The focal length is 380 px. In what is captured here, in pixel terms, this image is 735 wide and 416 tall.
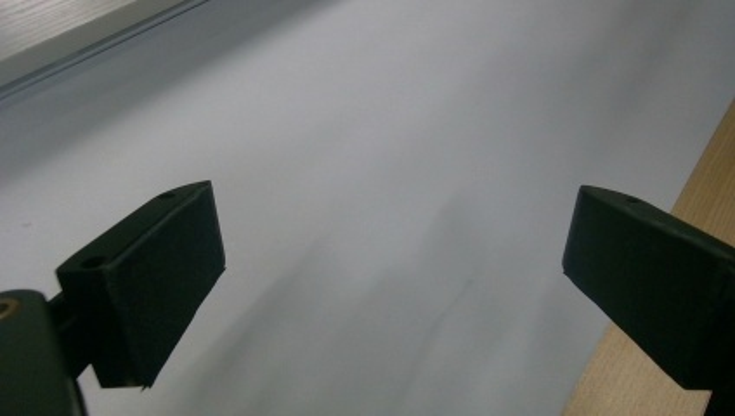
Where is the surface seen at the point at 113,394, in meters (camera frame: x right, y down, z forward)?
(-0.066, 0.048, 0.097)

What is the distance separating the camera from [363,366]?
0.116m

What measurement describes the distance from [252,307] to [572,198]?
0.434ft

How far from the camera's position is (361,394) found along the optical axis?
112 millimetres

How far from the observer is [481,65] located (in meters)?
0.194

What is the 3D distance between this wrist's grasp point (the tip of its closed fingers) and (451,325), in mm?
43

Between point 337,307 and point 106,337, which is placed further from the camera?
point 337,307

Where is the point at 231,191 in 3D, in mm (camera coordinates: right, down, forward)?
(-52, -6, 144)

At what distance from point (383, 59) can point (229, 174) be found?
97 millimetres

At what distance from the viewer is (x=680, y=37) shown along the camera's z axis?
222mm

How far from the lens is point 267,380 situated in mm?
112

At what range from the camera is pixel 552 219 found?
0.489ft

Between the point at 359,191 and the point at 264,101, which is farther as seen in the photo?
the point at 264,101

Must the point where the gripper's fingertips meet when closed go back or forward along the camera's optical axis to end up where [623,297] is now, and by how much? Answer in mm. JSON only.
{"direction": "back", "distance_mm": 34}

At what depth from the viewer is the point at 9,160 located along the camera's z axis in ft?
0.473

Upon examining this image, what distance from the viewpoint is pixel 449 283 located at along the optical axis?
13.2 centimetres

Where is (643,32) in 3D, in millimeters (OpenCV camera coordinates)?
(164, -105, 222)

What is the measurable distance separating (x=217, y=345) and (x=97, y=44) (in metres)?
0.152

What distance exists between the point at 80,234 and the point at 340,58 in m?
0.134

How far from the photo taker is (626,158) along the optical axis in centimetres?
16.9

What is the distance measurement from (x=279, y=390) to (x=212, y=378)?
0.020 metres

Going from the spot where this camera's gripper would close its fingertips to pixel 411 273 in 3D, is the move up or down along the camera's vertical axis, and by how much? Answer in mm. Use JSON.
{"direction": "down", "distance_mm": 21}

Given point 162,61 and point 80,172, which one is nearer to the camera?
point 80,172

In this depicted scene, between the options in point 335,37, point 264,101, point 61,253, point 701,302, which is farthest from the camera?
point 335,37

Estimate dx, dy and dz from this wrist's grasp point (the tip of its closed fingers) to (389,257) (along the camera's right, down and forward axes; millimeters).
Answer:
(-2, 16, 24)

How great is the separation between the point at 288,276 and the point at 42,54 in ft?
0.472

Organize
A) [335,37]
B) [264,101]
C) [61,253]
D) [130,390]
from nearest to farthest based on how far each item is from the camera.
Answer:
1. [130,390]
2. [61,253]
3. [264,101]
4. [335,37]
